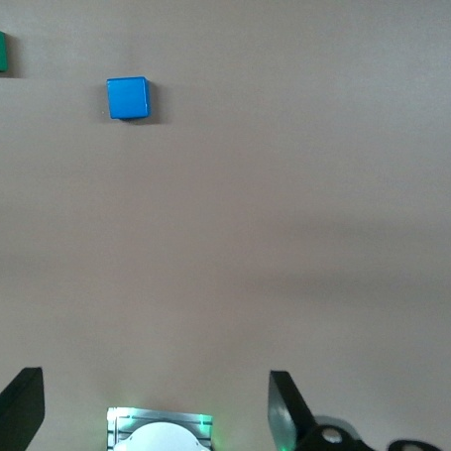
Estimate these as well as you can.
the deep-blue cube breadth = 0.052 m
the deep-blue cube z-depth = 0.499 m
